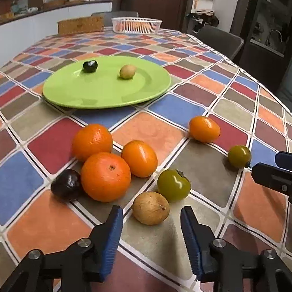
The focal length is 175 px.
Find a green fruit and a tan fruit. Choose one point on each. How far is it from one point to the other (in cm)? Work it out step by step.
Green fruit: at (173, 185), depth ≈ 13.7 cm
Tan fruit: at (150, 207), depth ≈ 12.1 cm
Difference across the image ≈ 2.3 cm
Depth difference = 13.7 − 12.1 = 1.6 cm
Straight-line distance = √(difference across the image² + depth difference²) = √(2.3² + 1.6²) = 2.8 cm
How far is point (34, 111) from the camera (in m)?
0.21
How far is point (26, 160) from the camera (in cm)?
15.8
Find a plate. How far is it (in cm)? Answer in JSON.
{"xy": [108, 95], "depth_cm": 24.1}
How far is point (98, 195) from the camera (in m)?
0.12
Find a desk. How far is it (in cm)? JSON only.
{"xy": [20, 177], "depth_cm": 14.4}
